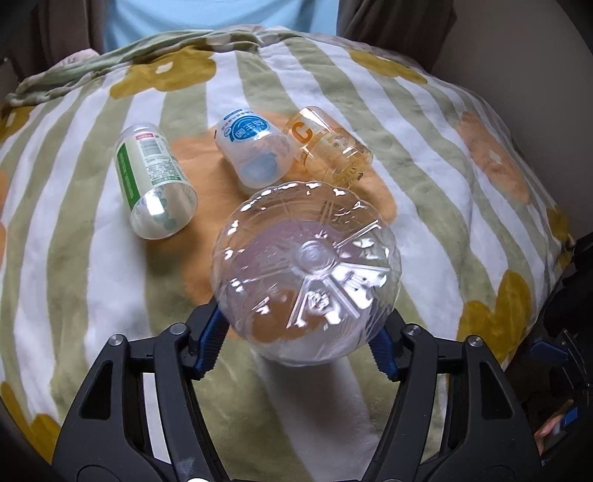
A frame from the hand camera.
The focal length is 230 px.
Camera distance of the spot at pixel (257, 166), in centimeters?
20.4 cm
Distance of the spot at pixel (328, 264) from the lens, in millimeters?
81 mm
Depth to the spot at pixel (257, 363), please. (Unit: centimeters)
14.1 cm
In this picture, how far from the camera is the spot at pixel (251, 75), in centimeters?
36.3 cm
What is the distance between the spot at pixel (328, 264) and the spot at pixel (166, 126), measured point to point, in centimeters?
30.5 cm
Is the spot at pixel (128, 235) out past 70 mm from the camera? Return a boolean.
true
